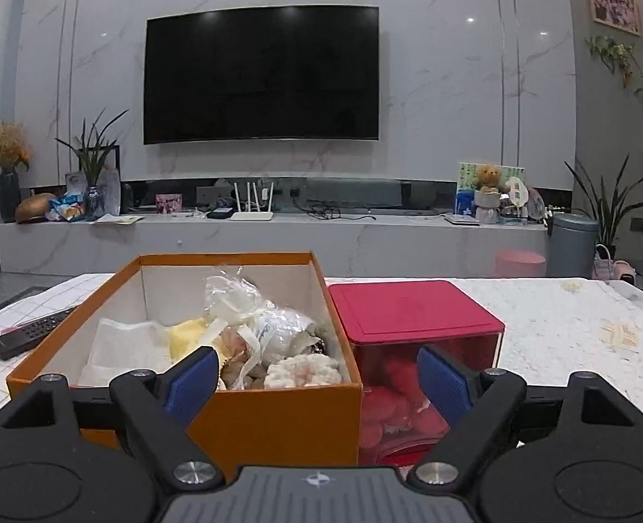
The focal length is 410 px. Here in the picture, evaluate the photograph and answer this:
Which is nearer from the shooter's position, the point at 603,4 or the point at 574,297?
the point at 574,297

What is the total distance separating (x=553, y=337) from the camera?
50.5cm

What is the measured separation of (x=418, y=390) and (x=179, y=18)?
6.990 ft

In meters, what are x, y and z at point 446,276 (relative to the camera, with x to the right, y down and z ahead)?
(0.595, 0.071, 1.920)

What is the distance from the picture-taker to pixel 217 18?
1758mm

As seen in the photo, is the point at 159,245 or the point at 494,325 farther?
the point at 159,245

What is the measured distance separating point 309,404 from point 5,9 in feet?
10.078

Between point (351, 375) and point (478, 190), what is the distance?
199.4cm

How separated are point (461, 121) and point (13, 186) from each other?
2587 mm

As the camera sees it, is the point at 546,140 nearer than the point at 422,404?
No

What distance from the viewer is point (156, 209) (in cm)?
213.9

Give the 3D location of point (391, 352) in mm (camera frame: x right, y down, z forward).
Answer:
(48, 63, 279)

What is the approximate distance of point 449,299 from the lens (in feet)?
1.095

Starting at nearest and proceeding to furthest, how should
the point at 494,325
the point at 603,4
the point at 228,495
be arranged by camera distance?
the point at 228,495, the point at 494,325, the point at 603,4

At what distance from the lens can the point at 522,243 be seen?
1.866 m

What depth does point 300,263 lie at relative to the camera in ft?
1.582

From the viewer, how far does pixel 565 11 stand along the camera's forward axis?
5.797 feet

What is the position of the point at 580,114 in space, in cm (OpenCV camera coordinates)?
(149.4, -84.2, 193.8)

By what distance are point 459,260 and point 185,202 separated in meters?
1.443

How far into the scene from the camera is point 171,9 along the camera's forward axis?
6.017ft

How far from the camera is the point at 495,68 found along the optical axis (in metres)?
1.889

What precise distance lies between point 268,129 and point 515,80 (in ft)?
4.409

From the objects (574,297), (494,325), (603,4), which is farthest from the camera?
(603,4)
